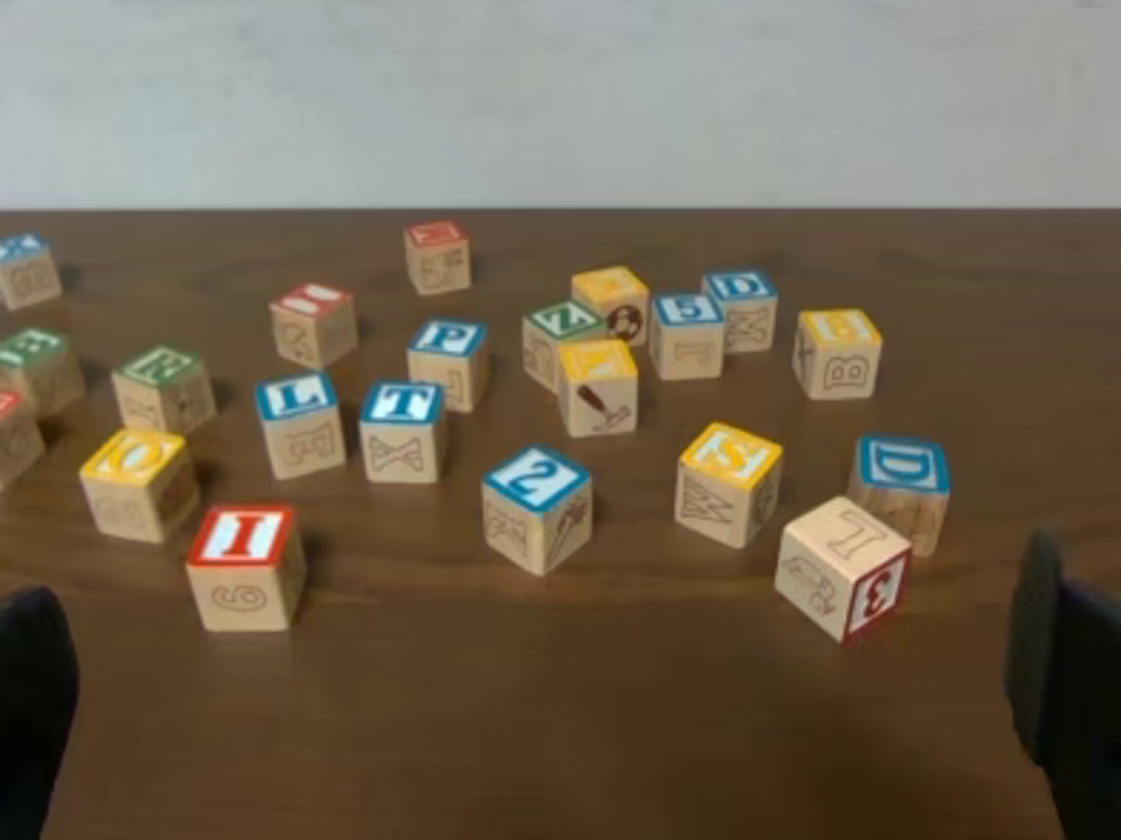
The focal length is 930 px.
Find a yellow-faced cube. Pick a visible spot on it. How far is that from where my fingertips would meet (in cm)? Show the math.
Where the fingertips would meet: pixel (532, 675), depth ≈ 9.5 cm
Yellow-faced cube: pixel (730, 464), depth ≈ 34.3 cm
Ahead = object depth − fingertip depth = 34.3 − 9.5 = 24.8 cm
Right of the fingertips ≈ 7.3 cm
Down from the fingertips ≈ 1.3 cm
Straight-line distance = √(ahead² + right² + down²) = √(24.8² + 7.3² + 1.3²) = 25.9 cm
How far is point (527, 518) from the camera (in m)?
0.33
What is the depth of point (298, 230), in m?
0.60
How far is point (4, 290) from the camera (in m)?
0.51
